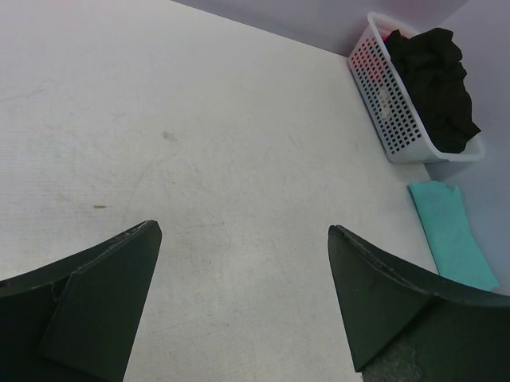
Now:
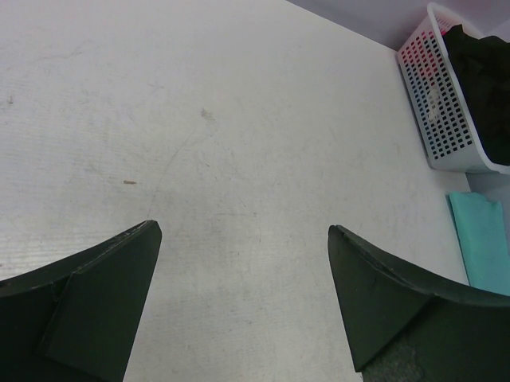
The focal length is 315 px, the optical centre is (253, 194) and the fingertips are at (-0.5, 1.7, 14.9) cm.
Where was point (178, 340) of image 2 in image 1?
[159, 348]
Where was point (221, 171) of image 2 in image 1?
[187, 187]
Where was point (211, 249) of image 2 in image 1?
[183, 260]
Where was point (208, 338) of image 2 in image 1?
[188, 344]
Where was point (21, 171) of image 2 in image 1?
out of view
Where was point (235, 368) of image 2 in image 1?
[217, 369]
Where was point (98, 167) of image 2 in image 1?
[68, 195]
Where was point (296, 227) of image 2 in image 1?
[263, 231]
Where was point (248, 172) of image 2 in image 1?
[213, 185]
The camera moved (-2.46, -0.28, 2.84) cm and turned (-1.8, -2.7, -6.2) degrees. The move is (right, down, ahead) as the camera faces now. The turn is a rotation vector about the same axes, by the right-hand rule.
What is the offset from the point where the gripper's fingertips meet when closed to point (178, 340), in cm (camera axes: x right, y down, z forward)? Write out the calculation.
Match in image 1: (159, 348)
Lens distortion: small
With the camera's turn undone = (159, 348) rotated by (1.8, 2.7, 6.2) degrees = (161, 324)
Parallax in x = 161 - 178 = -17 px
Pixels from centre = 161 - 253 = -92 px
Depth = (focal length * move right - pixels from centre * move ahead) / parallax = (315 * (-2.46) - (-92) * 2.84) / (-17) = (-774.9 - (-261.28)) / (-17) = -513.62 / (-17) = 30.2 cm
Right of the camera = (x - centre x) * depth / focal length = (178 - 253) * 30.2 / 315 = -7.2 cm
Down from the camera = (y - centre y) * depth / focal length = (340 - 194) * 30.2 / 315 = 14.0 cm
From the fingertips = (right, down, depth) - fingertips = (-7.2, 14.0, 30.2) - (-0.5, 1.7, 14.9) = (-6.7, 12.3, 15.3) cm
Is that point where the fingertips would close? no
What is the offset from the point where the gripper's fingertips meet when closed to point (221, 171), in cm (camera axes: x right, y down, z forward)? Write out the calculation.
Match in image 1: (187, 187)
Lens distortion: small
With the camera's turn undone = (187, 187) rotated by (1.8, 2.7, 6.2) degrees = (204, 171)
Parallax in x = 204 - 221 = -17 px
Pixels from centre = 204 - 253 = -49 px
Depth = (focal length * move right - pixels from centre * move ahead) / parallax = (315 * (-2.46) - (-49) * 2.84) / (-17) = (-774.9 - (-139.16)) / (-17) = -635.74 / (-17) = 37.4 cm
Right of the camera = (x - centre x) * depth / focal length = (221 - 253) * 37.4 / 315 = -3.8 cm
Down from the camera = (y - centre y) * depth / focal length = (171 - 194) * 37.4 / 315 = -2.7 cm
From the fingertips = (right, down, depth) - fingertips = (-3.8, -2.7, 37.4) - (-0.5, 1.7, 14.9) = (-3.3, -4.4, 22.5) cm
Is that point where the fingertips would close? no
